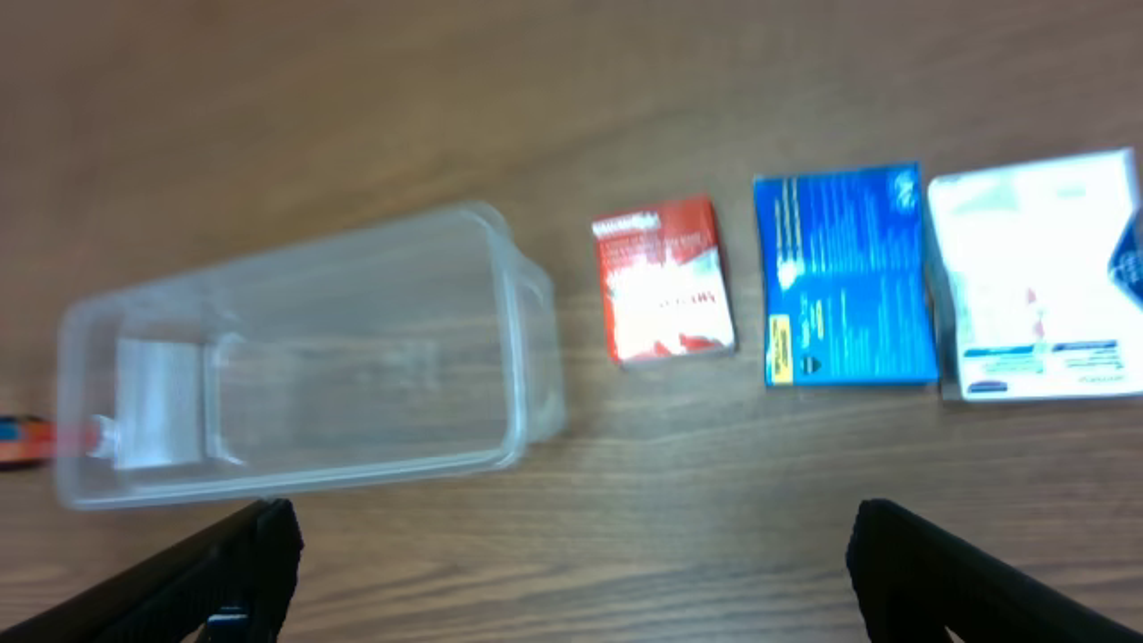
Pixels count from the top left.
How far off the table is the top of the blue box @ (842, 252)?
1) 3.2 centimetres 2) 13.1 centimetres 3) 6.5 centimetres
1)
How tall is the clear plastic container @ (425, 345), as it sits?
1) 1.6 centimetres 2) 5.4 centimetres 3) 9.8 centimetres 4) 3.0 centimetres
3)
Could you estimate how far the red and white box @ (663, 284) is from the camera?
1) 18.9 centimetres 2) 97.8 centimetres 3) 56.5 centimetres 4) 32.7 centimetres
4)
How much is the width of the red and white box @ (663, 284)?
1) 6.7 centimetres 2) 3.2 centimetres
1)
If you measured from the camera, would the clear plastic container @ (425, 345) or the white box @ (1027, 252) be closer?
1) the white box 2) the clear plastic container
1)
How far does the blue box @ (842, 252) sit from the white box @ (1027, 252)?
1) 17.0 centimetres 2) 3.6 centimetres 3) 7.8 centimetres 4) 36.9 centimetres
3)
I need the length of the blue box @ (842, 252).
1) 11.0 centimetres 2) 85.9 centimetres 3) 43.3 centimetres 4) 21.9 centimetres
1)
